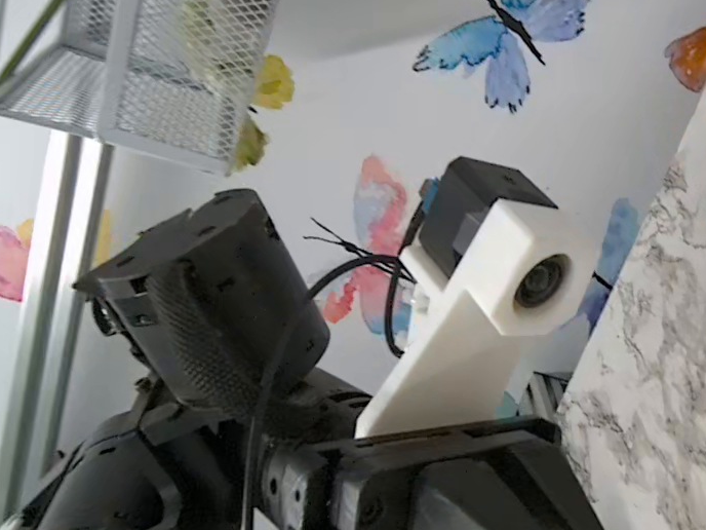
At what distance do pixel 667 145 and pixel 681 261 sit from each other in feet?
0.505

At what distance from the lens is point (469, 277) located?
0.592ft

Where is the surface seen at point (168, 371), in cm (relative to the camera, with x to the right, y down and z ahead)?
(-5.2, 3.1, 24.0)

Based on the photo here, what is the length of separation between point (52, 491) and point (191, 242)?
0.129 meters

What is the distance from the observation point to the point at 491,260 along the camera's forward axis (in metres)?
0.175

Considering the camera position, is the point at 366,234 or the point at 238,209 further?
the point at 366,234

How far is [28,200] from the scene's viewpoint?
0.586 meters

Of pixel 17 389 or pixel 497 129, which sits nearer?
pixel 497 129

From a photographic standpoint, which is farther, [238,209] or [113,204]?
[113,204]

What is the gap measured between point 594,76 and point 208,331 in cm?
41.2

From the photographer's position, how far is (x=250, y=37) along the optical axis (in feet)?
1.214

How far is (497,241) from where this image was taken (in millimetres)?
172

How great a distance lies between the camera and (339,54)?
1.799 feet

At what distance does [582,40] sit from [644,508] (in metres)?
0.333

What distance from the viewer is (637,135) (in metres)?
0.544

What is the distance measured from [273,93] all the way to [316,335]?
349mm

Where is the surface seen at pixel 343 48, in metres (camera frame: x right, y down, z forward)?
(-0.001, -0.150, 0.546)

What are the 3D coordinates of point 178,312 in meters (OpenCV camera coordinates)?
(-0.047, 0.013, 0.229)

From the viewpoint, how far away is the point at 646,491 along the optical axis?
0.406 m

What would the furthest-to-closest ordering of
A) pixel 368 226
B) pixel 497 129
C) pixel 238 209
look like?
pixel 368 226 → pixel 497 129 → pixel 238 209

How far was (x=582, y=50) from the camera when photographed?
525mm

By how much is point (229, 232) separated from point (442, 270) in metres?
0.074

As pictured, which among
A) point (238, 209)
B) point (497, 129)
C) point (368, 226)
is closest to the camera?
point (238, 209)
